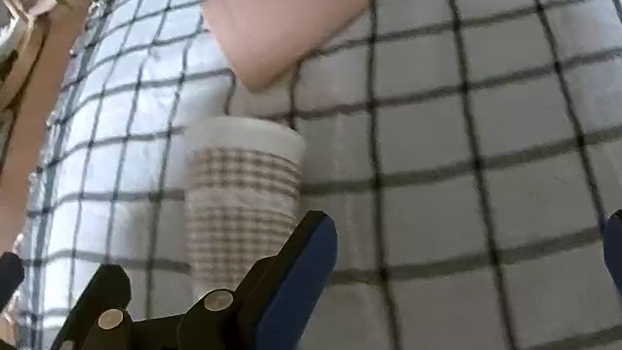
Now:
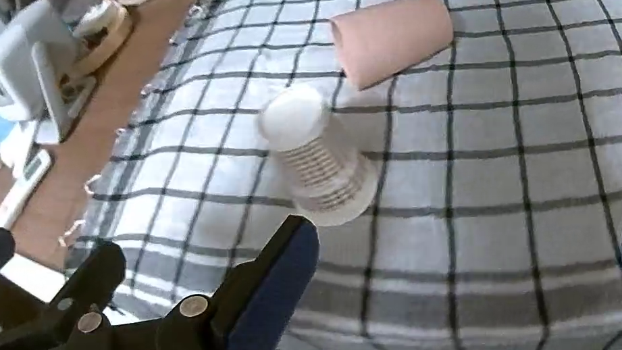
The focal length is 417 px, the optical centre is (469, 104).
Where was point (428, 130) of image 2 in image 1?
[344, 144]
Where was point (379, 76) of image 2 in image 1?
[276, 67]
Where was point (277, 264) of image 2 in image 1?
on the gripper
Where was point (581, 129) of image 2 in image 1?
[563, 120]
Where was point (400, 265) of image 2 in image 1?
out of view
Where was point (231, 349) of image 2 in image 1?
on the gripper
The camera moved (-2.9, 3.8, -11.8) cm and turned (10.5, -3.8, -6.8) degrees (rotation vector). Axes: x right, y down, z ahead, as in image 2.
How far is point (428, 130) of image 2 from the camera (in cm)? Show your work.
Match in image 1: (344, 144)
Lens distortion: small
Corrected for the turn = (344, 144) rotated by (-10.5, 3.8, 6.8) degrees = (362, 208)
Disparity in y = 208 − 130 = 78 px
Pixels from centre = 208 − 104 = 104 px
Depth = (focal length × move down − pixels from centre × move ahead) / disparity = (417 × 3.8 − 104 × (-11.8)) / 78 = (1584.6 − (-1227.2)) / 78 = 2811.8 / 78 = 36.0 cm
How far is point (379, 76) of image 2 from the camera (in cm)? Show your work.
Match in image 1: (276, 67)
Lens distortion: too large to triangulate
Estimated depth ≈ 38.2 cm
